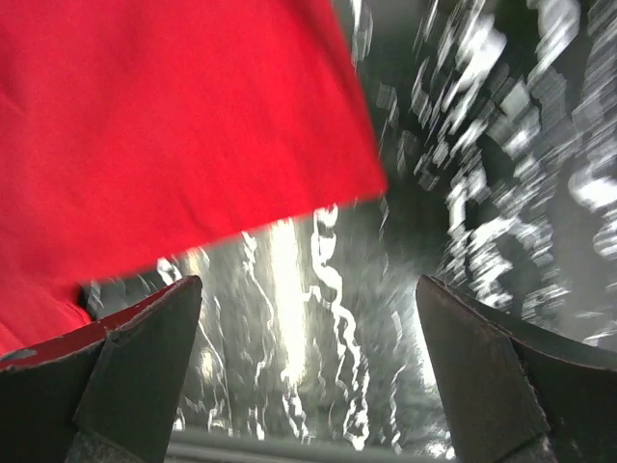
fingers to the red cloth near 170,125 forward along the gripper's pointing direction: 23 centimeters.
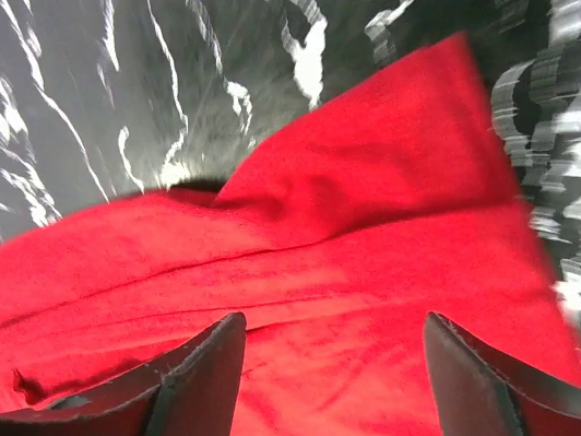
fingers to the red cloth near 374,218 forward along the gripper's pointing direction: 6 centimeters.
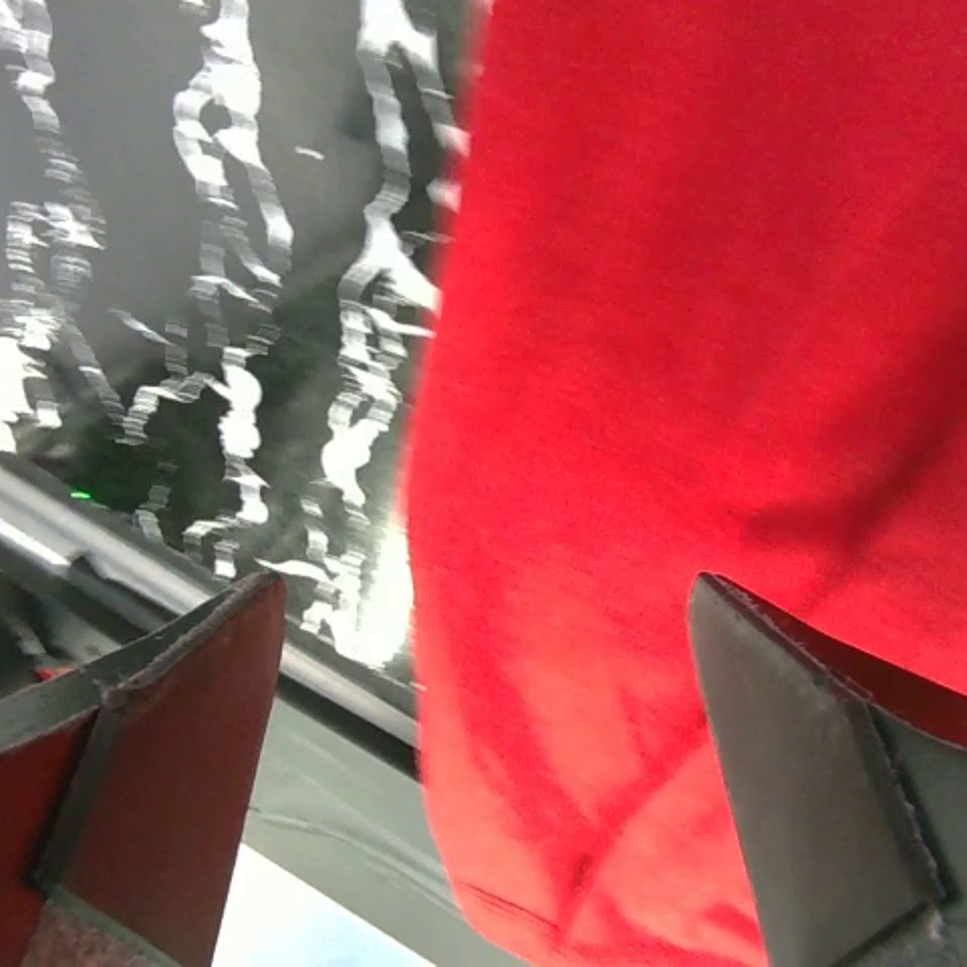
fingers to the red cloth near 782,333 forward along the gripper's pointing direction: 3 centimeters.
